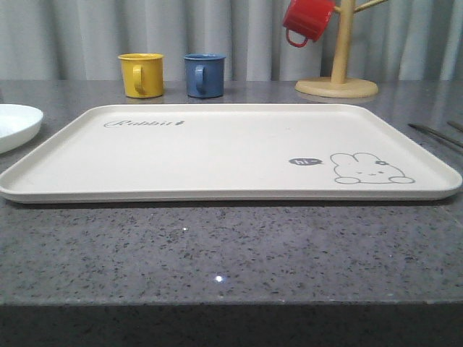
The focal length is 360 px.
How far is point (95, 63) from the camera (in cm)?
76.2
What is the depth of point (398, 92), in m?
0.788
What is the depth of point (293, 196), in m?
0.269
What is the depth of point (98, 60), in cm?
76.0
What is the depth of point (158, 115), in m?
0.503
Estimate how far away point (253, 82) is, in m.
0.774
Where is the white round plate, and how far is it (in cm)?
(19, 123), 47.2 cm
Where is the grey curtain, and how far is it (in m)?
(41, 40), 0.749 m
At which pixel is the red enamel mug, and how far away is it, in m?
(308, 19), 0.610 m
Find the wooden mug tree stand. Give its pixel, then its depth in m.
(339, 85), 0.666 m
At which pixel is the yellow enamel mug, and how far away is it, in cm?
(143, 73), 59.1 cm
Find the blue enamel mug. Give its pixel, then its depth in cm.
(205, 74), 59.7 cm
